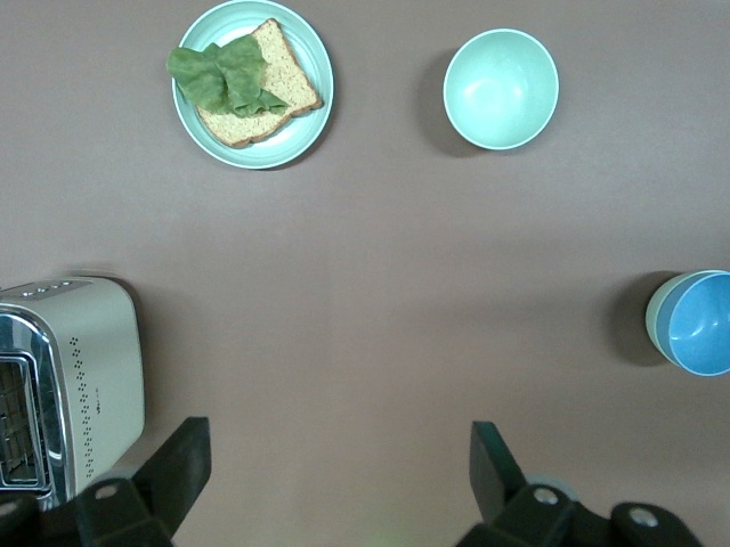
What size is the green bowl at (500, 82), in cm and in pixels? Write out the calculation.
Physical size ≈ 13.6 cm
Edges: (501, 29), (501, 148)
Size in the image = 148 − 29 = 119 px
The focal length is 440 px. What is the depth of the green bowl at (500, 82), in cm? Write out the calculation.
Distance from the camera = focal length × physical size / size in the image = 440 × 13.6 / 119 = 50.3 cm
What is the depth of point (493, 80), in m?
0.553
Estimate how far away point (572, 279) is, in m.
0.608
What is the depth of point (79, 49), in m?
0.558
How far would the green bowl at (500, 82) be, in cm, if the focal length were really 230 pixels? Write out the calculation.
Distance from the camera = focal length × physical size / size in the image = 230 × 13.6 / 119 = 26.3 cm
